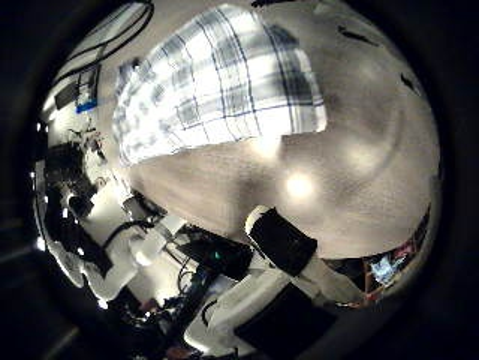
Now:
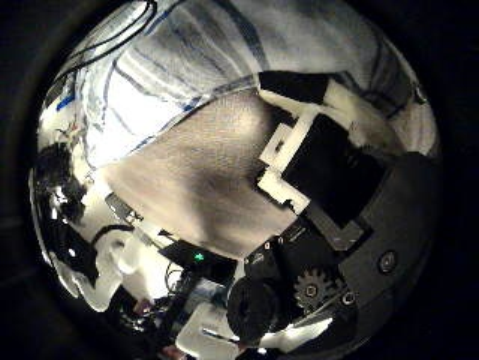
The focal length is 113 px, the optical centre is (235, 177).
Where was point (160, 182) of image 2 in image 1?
[202, 166]
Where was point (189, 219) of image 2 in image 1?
[219, 199]
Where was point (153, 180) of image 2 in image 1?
[196, 166]
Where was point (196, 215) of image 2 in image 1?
[226, 192]
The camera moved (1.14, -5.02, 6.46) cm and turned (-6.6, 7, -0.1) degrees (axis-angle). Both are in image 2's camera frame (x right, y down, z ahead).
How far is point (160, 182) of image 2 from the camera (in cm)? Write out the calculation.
In image 1: (202, 166)
Lens distortion: too large to triangulate
Depth by eye ≈ 13.2 cm
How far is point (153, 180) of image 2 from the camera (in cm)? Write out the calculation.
In image 1: (196, 166)
Lens distortion: too large to triangulate
Depth by eye ≈ 13.7 cm
